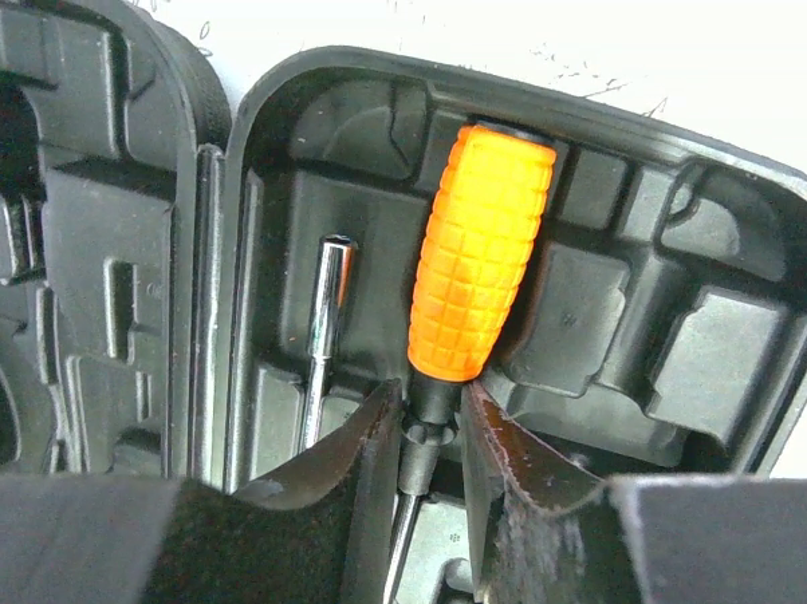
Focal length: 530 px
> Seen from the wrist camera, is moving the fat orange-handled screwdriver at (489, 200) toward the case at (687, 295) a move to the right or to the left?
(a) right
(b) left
(a) right
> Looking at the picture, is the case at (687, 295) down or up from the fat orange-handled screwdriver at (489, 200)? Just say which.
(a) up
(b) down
(b) down
